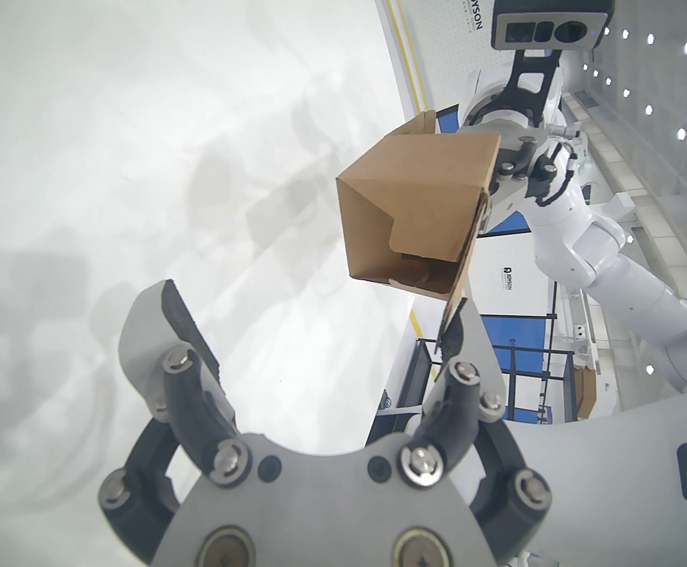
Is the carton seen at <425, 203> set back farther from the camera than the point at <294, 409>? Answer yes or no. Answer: No
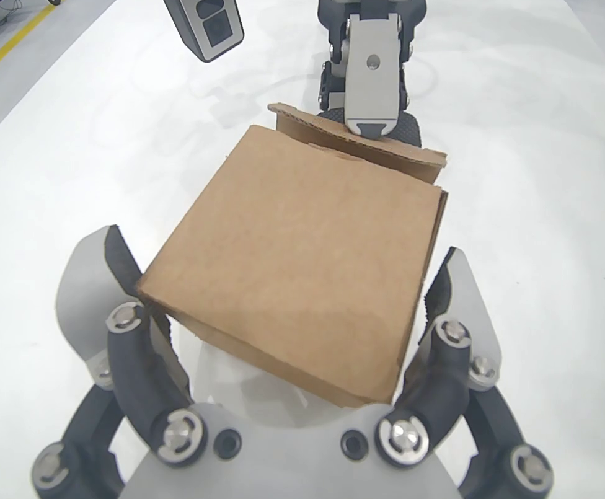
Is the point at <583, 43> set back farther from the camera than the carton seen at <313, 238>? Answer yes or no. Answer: Yes
